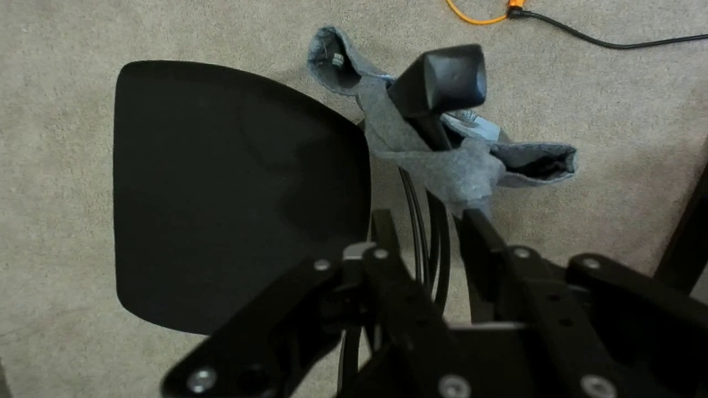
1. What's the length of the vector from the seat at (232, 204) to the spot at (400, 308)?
~587 mm.
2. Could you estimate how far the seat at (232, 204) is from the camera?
~643 mm.
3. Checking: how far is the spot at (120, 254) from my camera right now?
~691 mm.
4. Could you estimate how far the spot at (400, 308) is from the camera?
~94 mm.
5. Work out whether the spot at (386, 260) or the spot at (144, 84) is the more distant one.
The spot at (144, 84).
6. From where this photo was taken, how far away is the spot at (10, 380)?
~1441 mm.
